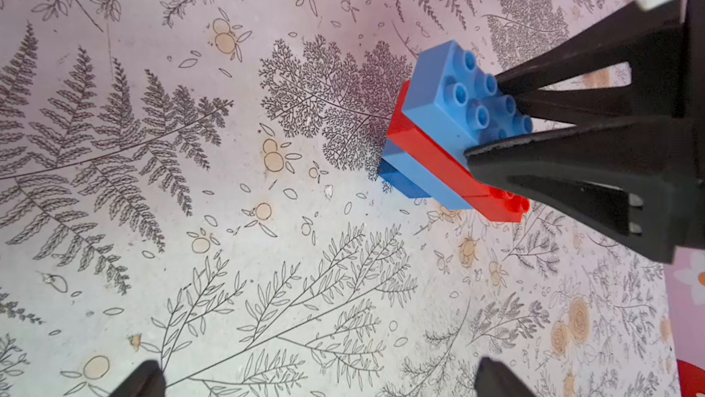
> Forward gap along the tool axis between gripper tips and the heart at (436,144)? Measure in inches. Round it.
4 inches
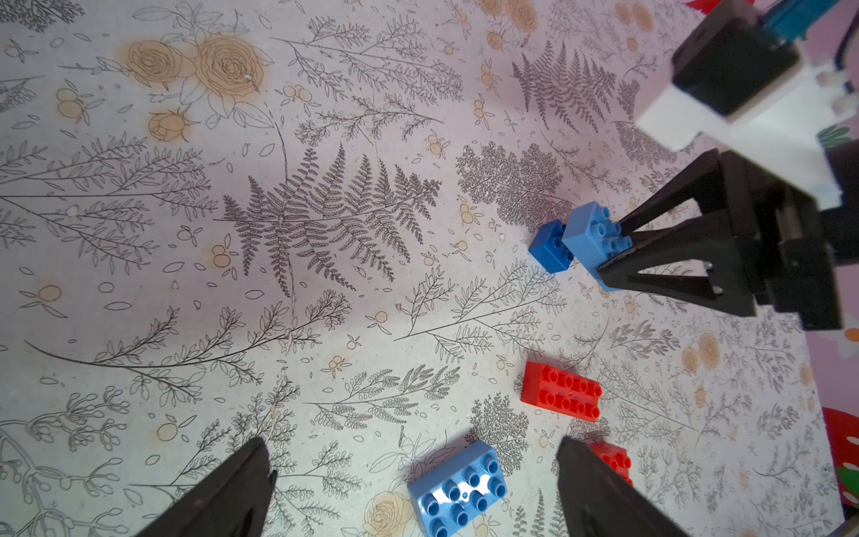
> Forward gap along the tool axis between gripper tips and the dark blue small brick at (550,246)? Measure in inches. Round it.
7 inches
